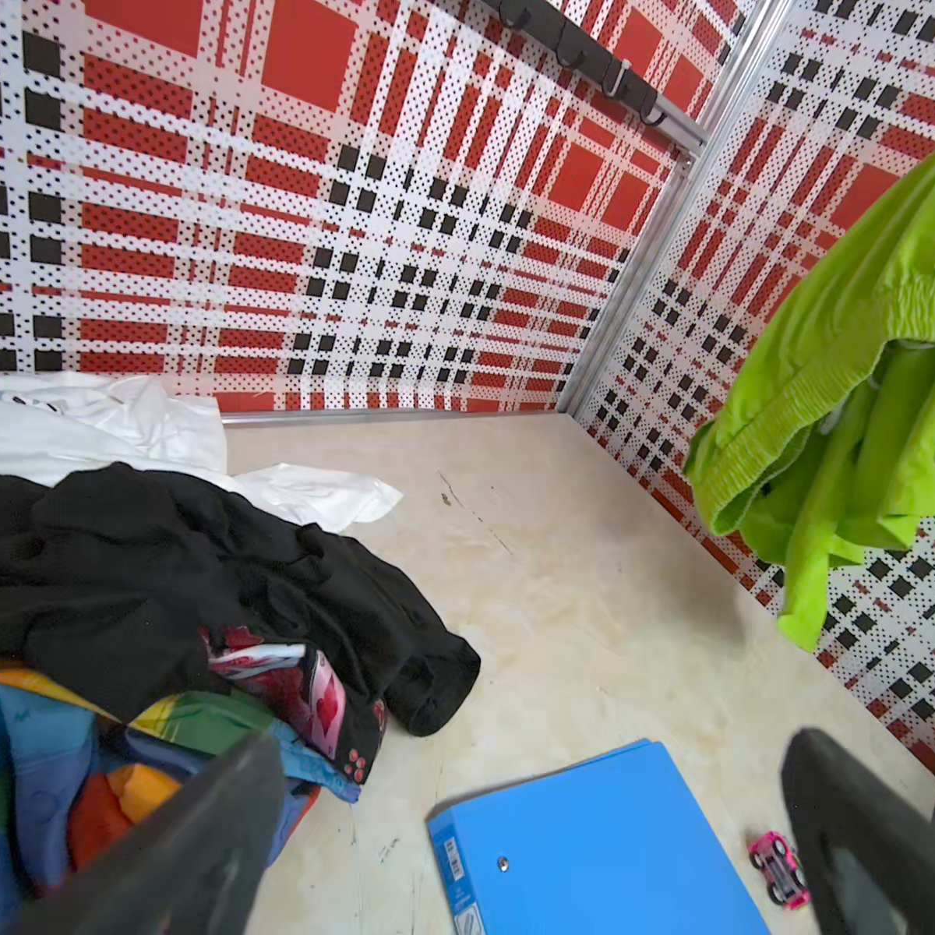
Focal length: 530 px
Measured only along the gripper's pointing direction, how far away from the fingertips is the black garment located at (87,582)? 12.9 centimetres
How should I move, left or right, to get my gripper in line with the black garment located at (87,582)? left
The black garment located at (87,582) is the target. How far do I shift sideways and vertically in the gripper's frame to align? left 19.7 centimetres, down 6.3 centimetres
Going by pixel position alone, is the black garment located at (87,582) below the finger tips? no
